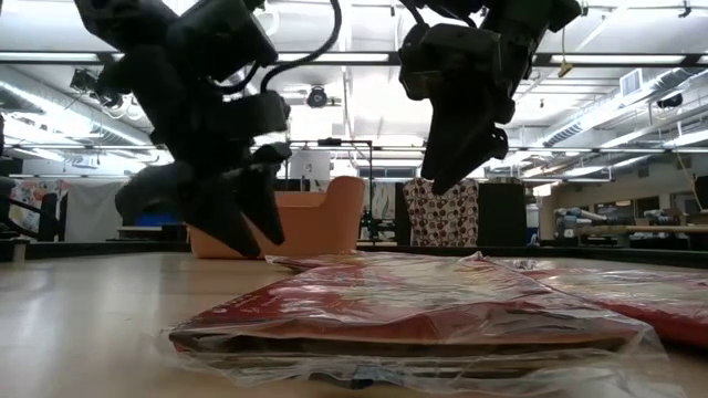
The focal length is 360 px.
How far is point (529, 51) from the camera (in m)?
0.31
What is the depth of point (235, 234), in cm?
30.9
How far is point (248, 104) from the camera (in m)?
0.28
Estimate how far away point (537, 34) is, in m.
0.32
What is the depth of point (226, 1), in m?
0.30
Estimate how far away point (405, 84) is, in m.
0.36
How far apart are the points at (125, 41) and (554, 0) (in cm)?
38.5
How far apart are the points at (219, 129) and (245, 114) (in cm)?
2.8
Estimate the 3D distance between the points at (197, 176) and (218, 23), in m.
0.13
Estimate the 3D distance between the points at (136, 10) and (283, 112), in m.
0.14
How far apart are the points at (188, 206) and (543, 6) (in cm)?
34.6
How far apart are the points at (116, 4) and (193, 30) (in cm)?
7.0
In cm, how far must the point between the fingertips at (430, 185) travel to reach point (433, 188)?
2.0
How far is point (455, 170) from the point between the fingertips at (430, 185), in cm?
3.5
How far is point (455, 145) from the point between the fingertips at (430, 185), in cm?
4.8
